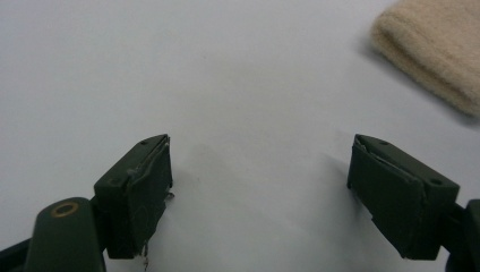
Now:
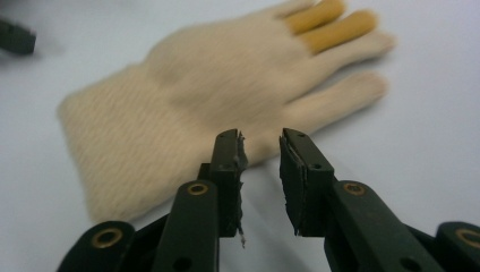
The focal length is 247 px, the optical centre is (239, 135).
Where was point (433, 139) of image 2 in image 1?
[224, 45]
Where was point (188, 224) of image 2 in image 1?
on the gripper
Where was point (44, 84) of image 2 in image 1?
out of view
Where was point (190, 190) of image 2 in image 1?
on the gripper
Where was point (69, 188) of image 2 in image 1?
out of view
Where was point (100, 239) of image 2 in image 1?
on the gripper
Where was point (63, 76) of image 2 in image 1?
out of view
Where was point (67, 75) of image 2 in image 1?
out of view
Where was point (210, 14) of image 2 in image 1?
out of view
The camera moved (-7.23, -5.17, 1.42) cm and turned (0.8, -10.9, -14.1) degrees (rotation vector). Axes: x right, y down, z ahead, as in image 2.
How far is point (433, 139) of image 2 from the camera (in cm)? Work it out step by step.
Match in image 1: (224, 45)
Lens distortion: small
With the camera's turn undone = (224, 45) rotated by (-0.8, 10.9, 14.1) degrees = (293, 52)
Shift in x = 293 - 433 = -140 px
Pixels from centre = 293 - 239 = 54 px
Depth = (focal length * move right - pixels from centre * move ahead) / shift = (247 * (-7.23) - 54 * 1.42) / (-140) = (-1785.81 - 76.68) / (-140) = -1862.49 / (-140) = 13.3 cm
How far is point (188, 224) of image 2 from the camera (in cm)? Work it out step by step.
Match in image 1: it moves with the camera, so can't triangulate
Depth: about 5.6 cm
